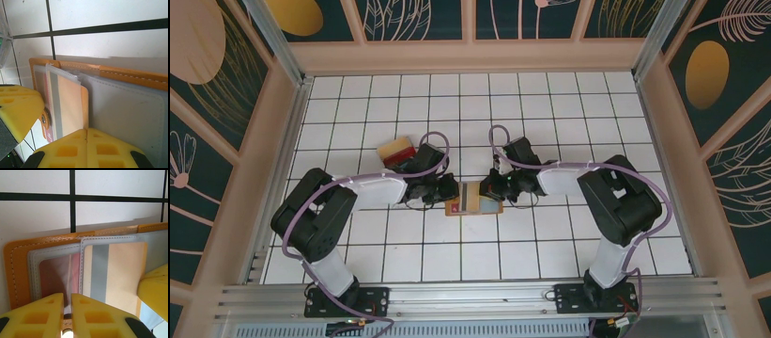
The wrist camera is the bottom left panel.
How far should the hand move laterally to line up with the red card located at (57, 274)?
Left by 0.5 cm.
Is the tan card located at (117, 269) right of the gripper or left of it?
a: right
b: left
a
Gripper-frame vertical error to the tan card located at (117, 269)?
Up by 0.7 cm.
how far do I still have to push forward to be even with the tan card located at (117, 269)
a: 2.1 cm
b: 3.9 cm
a
